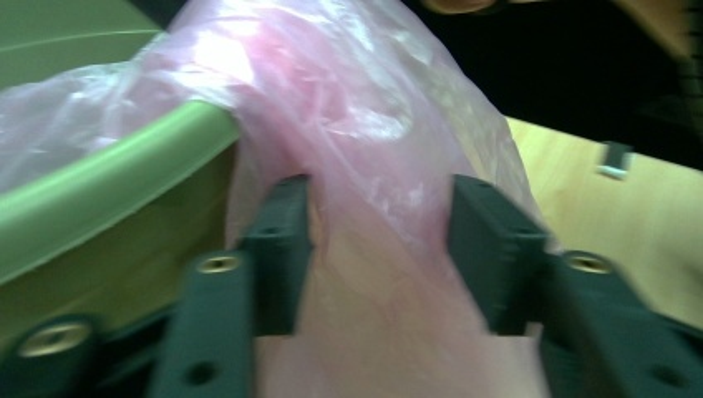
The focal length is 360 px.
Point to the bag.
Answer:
(357,108)

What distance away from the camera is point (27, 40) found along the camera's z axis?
189mm

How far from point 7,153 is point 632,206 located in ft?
1.389

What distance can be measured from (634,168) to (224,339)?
1.384ft

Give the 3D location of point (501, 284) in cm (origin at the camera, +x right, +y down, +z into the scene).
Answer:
(3.1, 1.8, 7.4)

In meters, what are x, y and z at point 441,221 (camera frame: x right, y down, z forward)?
(0.027, 0.007, 0.109)

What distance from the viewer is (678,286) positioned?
0.258 metres

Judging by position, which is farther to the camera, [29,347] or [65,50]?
[65,50]

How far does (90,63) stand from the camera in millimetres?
194

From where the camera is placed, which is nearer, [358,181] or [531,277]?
[531,277]

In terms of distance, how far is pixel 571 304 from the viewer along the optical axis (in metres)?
0.062

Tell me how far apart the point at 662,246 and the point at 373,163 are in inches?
12.02

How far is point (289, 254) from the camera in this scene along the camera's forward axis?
0.074 m

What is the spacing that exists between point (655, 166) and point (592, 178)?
7.1 cm

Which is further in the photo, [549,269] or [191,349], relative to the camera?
[549,269]

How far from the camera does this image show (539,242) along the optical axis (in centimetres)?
7.3

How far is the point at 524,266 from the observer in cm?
7.3

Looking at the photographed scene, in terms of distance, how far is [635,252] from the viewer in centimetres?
28.0
